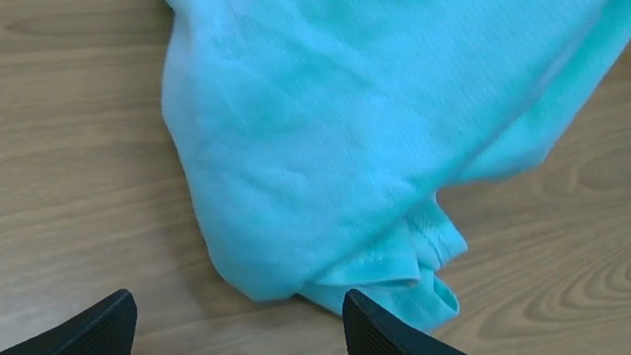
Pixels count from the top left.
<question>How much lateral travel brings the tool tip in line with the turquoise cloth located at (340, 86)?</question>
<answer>37 mm right.</answer>
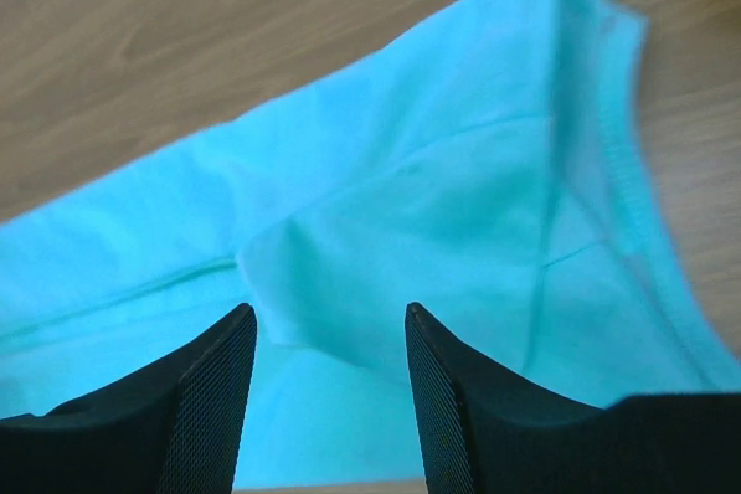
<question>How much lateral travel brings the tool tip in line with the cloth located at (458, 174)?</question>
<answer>61 mm right.</answer>
